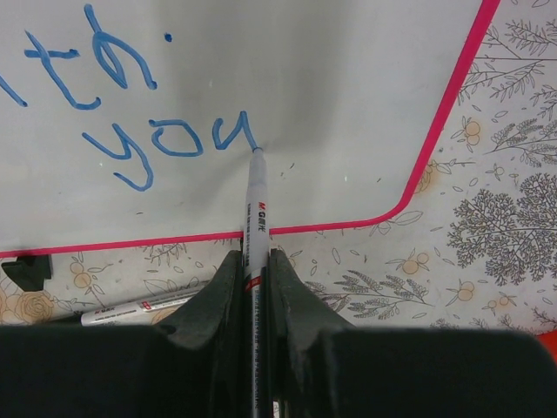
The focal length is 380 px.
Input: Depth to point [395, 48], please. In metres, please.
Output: Roughly 0.146 m.
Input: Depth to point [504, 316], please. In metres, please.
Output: Roughly 0.289 m.
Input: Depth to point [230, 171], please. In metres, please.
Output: Roughly 0.194 m.
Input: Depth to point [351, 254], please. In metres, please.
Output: Roughly 0.275 m.
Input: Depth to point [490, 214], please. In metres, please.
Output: Roughly 0.279 m.
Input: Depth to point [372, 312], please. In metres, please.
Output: Roughly 0.282 m.
